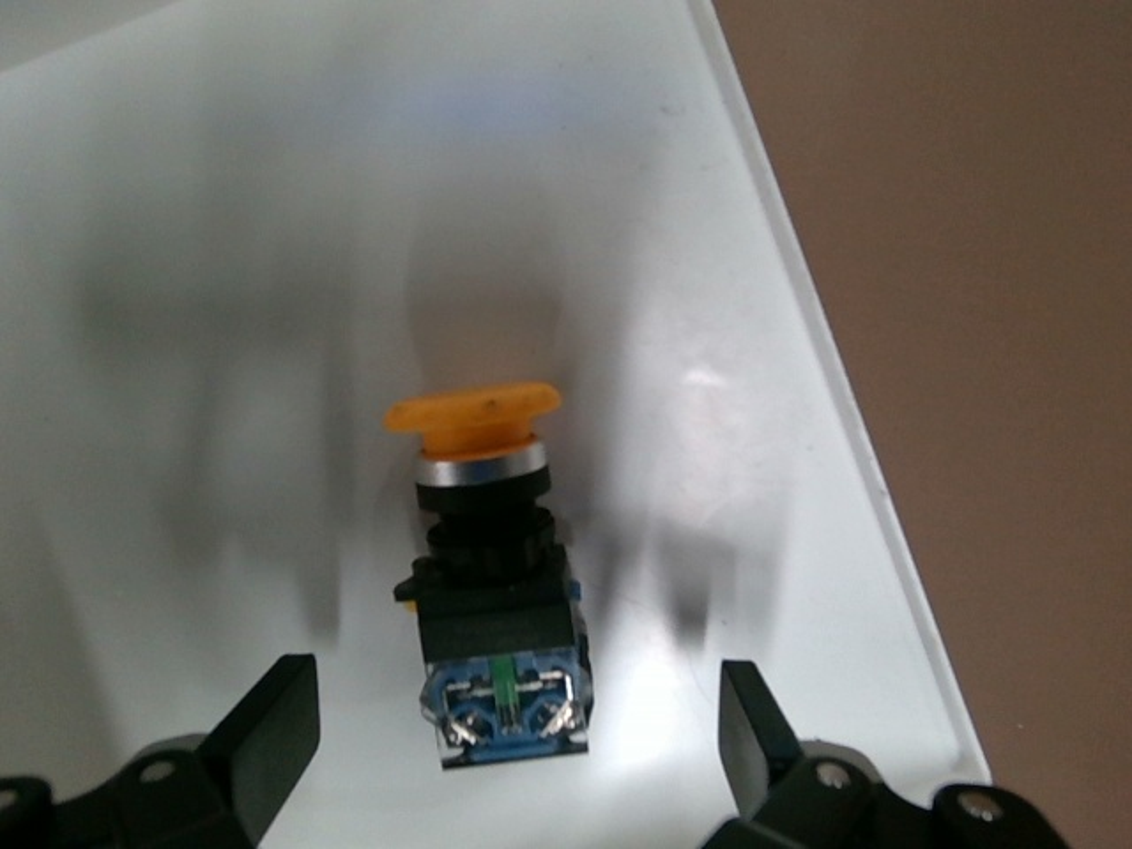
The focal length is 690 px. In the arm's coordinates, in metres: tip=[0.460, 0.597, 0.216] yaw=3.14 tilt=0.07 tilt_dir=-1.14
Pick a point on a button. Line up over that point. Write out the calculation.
Button: at (497, 602)
Spot straight below the gripper: (525, 676)
Gap right in the picture ≈ -0.005 m
Gap up in the picture ≈ 0.022 m
Picture right, in the arm's axes = (cos(yaw), sin(yaw)) = (cos(3.14), sin(3.14)) = (-1.000, 0.002)
Picture up, in the arm's axes = (-sin(yaw), cos(yaw)) = (-0.002, -1.000)
Move = gap right × picture right + gap up × picture up = -0.005 × (-1.000, 0.002) + 0.022 × (-0.002, -1.000) = (0.005, -0.022) m
Goal = tip + move = (0.460, 0.597) + (0.005, -0.022) = (0.465, 0.575) m
Length of the move = √(0.005² + (-0.022)²) = 0.023 m
Already lined up (within 0.02 m)? 0.023 ≥ 0.02, so no
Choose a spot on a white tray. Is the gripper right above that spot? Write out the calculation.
White tray: at (213, 230)
Spot straight below the gripper: (525, 676)
Gap right in the picture ≈ -0.076 m
Gap up in the picture ≈ 0.109 m
Picture right, in the arm's axes = (cos(yaw), sin(yaw)) = (cos(3.14), sin(3.14)) = (-1.000, 0.002)
Picture up, in the arm's axes = (-sin(yaw), cos(yaw)) = (-0.002, -1.000)
Move = gap right × picture right + gap up × picture up = -0.076 × (-1.000, 0.002) + 0.109 × (-0.002, -1.000) = (0.076, -0.109) m
Goal = tip + move = (0.460, 0.597) + (0.076, -0.109) = (0.536, 0.488) m
Length of the move = √(0.076² + (-0.109)²) = 0.133 m
Lined up (within 0.02 m)? 0.133 ≥ 0.02, so no
